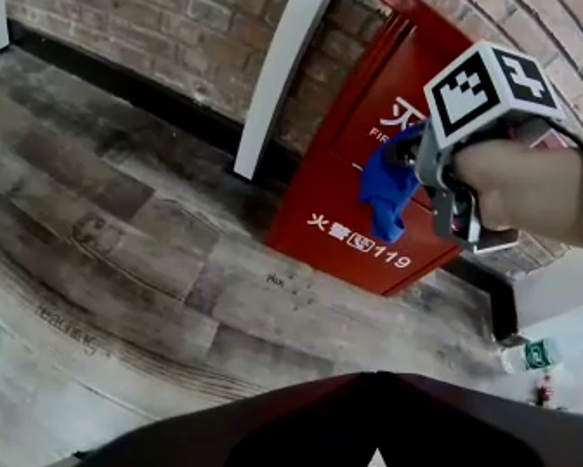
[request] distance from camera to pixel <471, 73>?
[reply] About 14.3 cm
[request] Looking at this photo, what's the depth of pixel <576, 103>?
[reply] About 29.7 cm
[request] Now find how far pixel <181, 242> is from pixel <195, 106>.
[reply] About 34.4 cm
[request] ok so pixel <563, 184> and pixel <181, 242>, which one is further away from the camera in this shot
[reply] Pixel <181, 242>
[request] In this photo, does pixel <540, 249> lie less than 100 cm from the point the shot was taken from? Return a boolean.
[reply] True
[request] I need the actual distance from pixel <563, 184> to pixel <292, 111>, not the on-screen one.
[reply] About 57.5 cm
